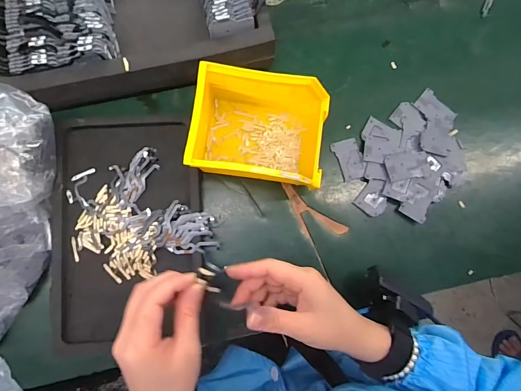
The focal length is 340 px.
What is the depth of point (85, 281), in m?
0.351
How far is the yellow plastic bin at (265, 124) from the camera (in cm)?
36.1
